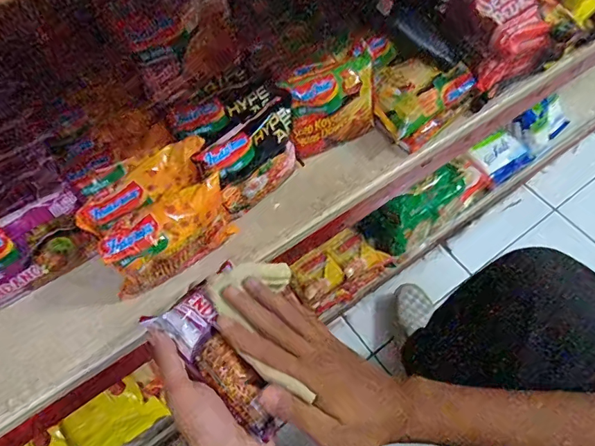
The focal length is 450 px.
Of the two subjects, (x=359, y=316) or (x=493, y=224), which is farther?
(x=493, y=224)

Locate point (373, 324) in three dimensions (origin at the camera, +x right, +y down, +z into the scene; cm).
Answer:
(16.4, 21.9, 97.6)

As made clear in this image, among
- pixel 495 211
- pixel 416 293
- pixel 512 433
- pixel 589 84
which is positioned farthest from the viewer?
pixel 589 84

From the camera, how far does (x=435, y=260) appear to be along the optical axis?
1.07 m

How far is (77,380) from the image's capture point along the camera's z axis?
0.44 m

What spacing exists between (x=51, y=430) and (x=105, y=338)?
0.548 feet

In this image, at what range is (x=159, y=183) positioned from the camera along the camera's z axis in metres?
0.46

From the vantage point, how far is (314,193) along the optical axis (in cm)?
56.6

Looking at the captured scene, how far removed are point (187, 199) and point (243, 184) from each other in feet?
0.26

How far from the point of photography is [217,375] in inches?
14.30

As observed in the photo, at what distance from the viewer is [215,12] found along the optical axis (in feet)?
1.66

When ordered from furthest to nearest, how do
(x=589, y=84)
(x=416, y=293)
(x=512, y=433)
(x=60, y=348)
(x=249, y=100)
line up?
(x=589, y=84), (x=416, y=293), (x=249, y=100), (x=60, y=348), (x=512, y=433)

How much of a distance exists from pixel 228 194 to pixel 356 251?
44.2cm

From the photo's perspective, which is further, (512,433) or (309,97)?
(309,97)

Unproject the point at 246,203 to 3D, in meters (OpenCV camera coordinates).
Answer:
(-0.058, -0.023, 0.520)

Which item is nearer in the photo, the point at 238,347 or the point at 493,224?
the point at 238,347

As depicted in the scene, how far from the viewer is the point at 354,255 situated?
88.5 cm

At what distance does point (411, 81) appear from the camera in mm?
564

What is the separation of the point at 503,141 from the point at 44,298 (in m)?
1.01

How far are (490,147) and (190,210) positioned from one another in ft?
2.83

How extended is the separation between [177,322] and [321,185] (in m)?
0.27

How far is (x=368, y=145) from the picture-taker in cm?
59.6

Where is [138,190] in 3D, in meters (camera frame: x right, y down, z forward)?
(-0.161, -0.032, 0.455)
